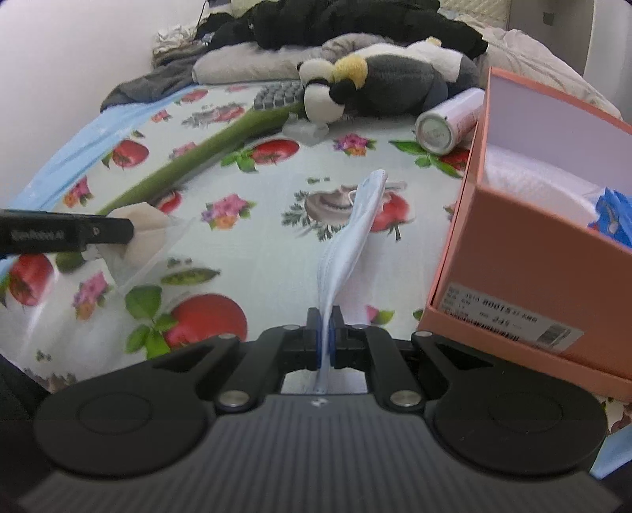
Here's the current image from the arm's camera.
From where the camera stands, is point column 90, row 296 or the open box seen at column 529, row 253 closer? The open box seen at column 529, row 253, I think.
Is the distance from the camera to the white cylindrical can seen at column 446, row 122 greater than the distance to point column 213, row 57? No.
Point column 425, row 25 farther than the light blue pleated face mask seen at column 352, row 245 by? 27.6cm, approximately.
Of the two, point column 117, row 70 and point column 227, row 170, which one is farther back? I think point column 117, row 70.
Estimate the distance from the camera to point column 279, row 62. About 57.5cm.
